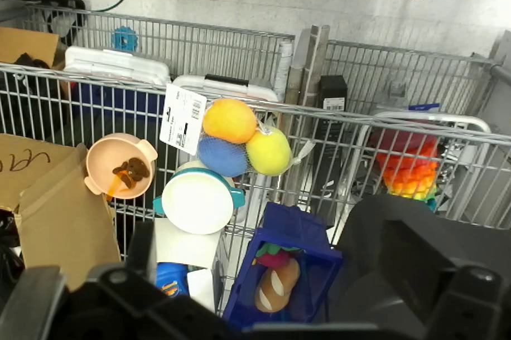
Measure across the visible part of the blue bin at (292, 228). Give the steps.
Actual size ≈ 13.4 cm
Edges: (244, 258), (327, 293)
Apparent size = sqrt((327 - 244)^2 + (293 - 258)^2) = 90 px
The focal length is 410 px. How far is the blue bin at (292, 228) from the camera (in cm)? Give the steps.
Depth = focal length * actual size / apparent size = 410 * 13.4 / 90 = 61.0 cm
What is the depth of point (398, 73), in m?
1.178
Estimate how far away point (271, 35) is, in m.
1.183
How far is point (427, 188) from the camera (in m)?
1.017
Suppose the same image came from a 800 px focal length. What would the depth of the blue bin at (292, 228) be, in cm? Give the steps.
Depth = focal length * actual size / apparent size = 800 * 13.4 / 90 = 119.1 cm
